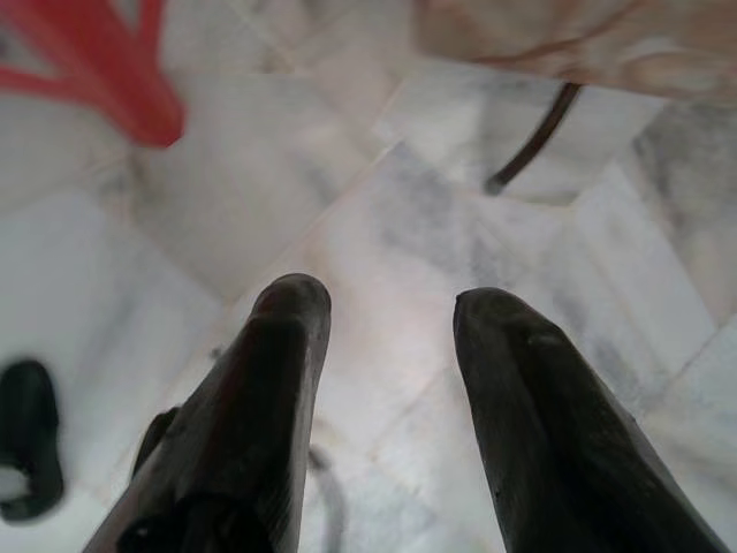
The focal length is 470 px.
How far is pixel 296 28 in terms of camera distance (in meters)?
0.653

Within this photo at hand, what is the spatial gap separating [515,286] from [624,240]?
20.6 cm

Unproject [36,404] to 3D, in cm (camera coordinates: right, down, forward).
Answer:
(-41.0, 17.0, 57.7)

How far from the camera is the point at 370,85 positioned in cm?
66.7

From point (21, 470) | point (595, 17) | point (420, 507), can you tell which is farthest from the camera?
point (420, 507)

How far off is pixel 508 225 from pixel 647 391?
353 mm

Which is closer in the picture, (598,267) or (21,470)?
(21,470)

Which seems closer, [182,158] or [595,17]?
[595,17]

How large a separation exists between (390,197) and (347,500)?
43.7 cm

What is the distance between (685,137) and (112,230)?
0.916 m

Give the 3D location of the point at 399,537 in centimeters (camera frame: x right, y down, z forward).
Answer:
(5.0, 38.7, 66.1)

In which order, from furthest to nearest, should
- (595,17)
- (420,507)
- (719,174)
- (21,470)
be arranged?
(719,174), (420,507), (21,470), (595,17)

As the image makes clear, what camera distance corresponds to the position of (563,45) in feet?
1.226

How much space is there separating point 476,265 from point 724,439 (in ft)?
1.690

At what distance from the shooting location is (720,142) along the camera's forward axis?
79.4cm

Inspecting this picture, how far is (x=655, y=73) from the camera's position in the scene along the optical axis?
1.316ft

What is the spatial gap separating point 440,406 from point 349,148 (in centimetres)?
39.6

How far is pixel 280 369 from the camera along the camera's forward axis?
2.56 inches

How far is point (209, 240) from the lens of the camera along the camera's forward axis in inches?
24.73

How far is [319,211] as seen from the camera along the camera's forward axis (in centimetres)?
65.3

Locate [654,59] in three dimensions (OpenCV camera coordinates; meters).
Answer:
(0.241, -0.174, 0.380)

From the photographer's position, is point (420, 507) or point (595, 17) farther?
point (420, 507)

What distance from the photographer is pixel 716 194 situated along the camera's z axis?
78.3cm
